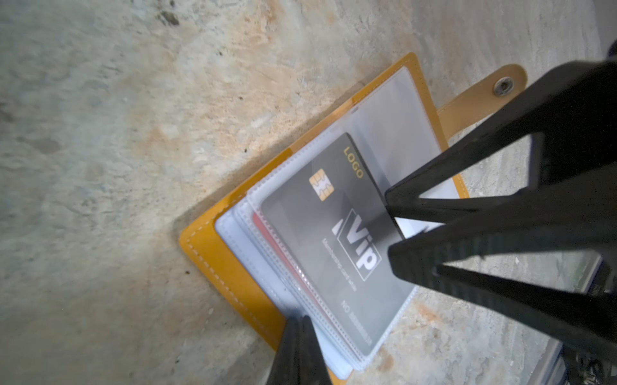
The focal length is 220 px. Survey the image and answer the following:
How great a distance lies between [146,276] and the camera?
7.7 centimetres

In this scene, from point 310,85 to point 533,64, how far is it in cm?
27.7

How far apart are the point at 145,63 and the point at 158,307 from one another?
0.276 ft

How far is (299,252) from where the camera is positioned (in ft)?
0.289

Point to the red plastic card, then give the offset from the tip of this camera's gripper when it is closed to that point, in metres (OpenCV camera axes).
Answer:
(267, 235), offset (-0.011, -0.040, -0.010)

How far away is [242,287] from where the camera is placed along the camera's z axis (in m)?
0.086

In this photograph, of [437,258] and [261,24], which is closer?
[437,258]

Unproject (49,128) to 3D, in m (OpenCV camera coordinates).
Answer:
(-0.078, -0.023, 0.068)

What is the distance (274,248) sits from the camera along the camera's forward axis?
8.5 centimetres

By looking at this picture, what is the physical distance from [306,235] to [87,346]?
81 millimetres

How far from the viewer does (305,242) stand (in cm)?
8.9

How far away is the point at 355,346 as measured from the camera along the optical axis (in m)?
0.099

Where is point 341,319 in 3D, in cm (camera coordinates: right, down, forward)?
(2.0, 4.8, 9.6)

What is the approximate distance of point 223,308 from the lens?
87 mm

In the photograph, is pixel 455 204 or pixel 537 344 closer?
pixel 455 204

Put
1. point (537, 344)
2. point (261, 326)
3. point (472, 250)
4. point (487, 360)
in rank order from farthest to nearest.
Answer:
1. point (537, 344)
2. point (487, 360)
3. point (261, 326)
4. point (472, 250)

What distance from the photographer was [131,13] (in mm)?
78

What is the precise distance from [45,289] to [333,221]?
100 millimetres
